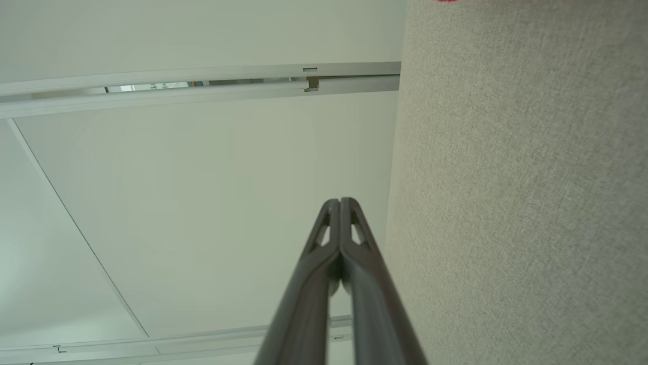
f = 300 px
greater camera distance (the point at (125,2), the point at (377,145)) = point at (377,145)
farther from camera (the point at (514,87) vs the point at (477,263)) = point at (477,263)
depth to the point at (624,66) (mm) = 115
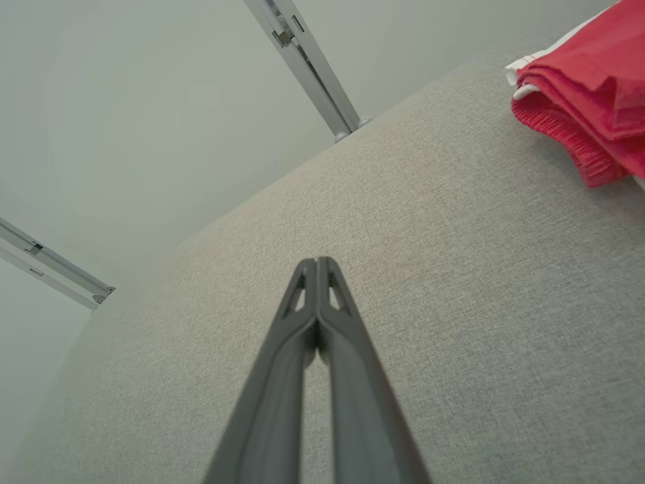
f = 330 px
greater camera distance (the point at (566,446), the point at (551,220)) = point at (551,220)
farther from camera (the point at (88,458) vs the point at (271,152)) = point at (271,152)
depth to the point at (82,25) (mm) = 624
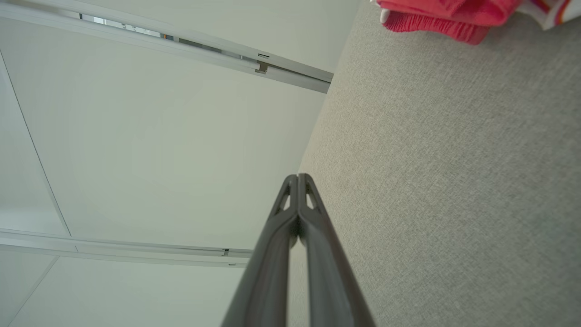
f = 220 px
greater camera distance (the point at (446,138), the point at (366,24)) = point at (366,24)
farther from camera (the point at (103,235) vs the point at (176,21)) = point at (103,235)
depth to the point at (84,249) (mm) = 1058
